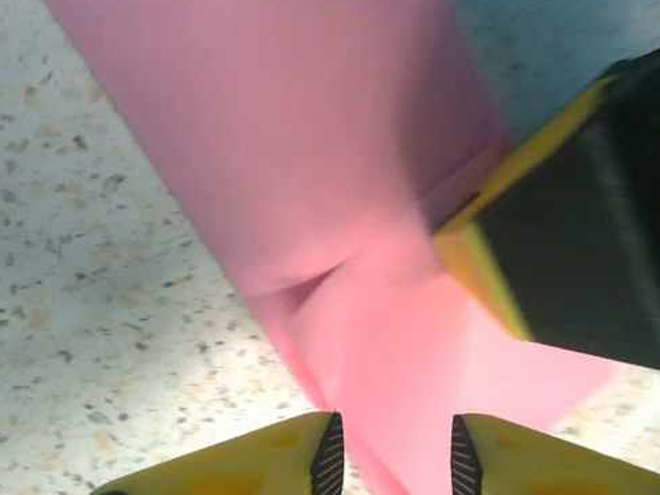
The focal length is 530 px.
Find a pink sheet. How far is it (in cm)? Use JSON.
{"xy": [282, 60], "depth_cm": 14.2}
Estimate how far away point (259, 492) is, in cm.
6.4
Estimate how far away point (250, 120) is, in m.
0.141
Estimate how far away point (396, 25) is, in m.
0.152
